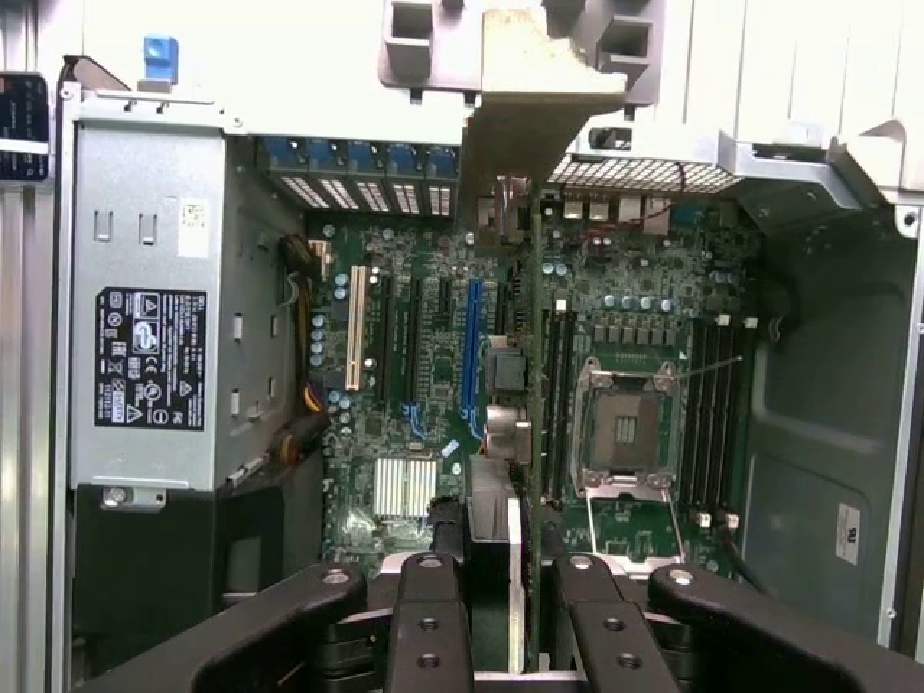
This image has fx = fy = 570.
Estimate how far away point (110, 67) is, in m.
0.407
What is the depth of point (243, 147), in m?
0.274
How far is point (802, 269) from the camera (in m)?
0.361
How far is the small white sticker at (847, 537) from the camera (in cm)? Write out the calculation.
Physical size ≈ 3.1 cm
Opposite edges: (846, 561), (850, 505)
Size in the image = √((850 − 846)² + (561 − 505)²) = 56 px
Depth = focal length × physical size / size in the image = 570 × 3.1 / 56 = 31.6 cm
